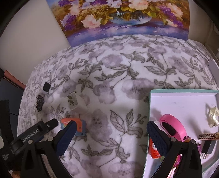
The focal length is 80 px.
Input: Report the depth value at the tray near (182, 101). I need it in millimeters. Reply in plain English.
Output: The tray near (182, 101) sits 146 millimeters from the camera.
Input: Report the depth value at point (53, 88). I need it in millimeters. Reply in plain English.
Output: Point (53, 88) sits 269 millimeters from the camera.
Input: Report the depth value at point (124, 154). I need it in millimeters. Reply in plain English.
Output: Point (124, 154) sits 144 millimeters from the camera.
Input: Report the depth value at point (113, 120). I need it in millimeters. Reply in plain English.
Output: Point (113, 120) sits 177 millimeters from the camera.
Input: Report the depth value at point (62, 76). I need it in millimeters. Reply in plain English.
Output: Point (62, 76) sits 278 millimeters from the camera.
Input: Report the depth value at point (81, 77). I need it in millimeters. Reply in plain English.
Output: Point (81, 77) sits 244 millimeters from the camera.
